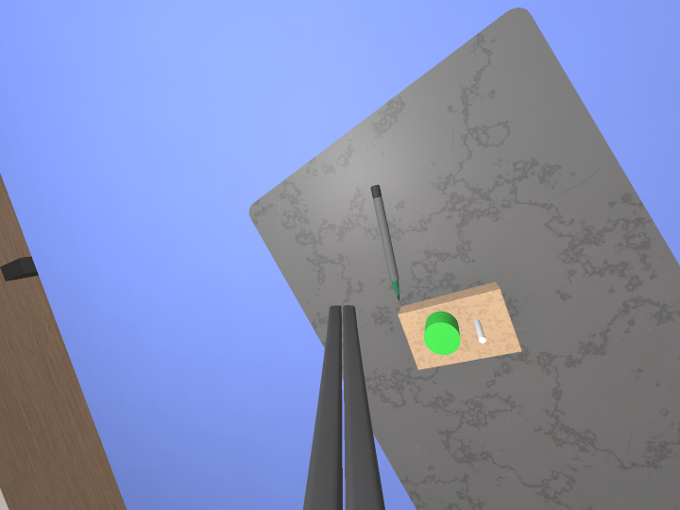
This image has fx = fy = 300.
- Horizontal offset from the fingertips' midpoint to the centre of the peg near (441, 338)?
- 84 mm.
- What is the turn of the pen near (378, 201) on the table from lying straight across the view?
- 77°.
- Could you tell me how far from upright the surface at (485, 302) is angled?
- 90°.
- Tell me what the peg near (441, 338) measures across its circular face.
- 31 mm.
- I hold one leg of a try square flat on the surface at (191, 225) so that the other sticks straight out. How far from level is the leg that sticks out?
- 90°.
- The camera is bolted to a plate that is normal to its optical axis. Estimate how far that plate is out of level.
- 21°.
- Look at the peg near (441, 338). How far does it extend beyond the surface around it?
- 29 mm.
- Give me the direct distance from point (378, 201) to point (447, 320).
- 133 mm.
